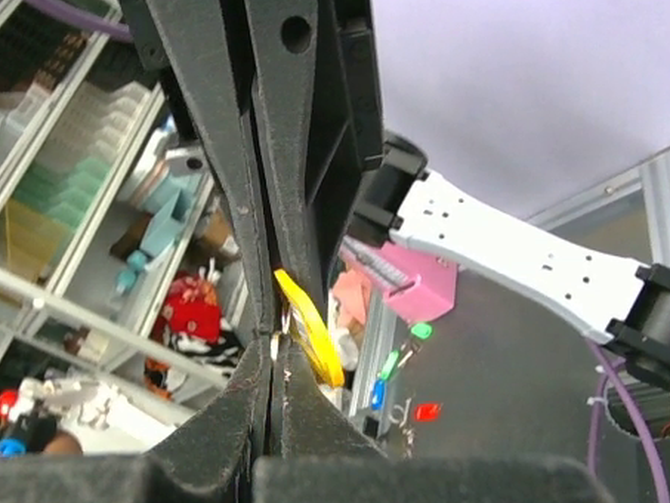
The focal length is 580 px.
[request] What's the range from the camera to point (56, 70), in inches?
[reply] Approx. 87in.
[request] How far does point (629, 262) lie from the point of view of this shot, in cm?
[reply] Approx. 46cm.
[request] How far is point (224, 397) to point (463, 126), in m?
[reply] Approx. 0.68m.
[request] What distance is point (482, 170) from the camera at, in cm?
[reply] Approx. 79cm.
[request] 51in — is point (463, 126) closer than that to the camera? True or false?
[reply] True.
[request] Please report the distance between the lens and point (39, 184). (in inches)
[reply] Approx. 81in.
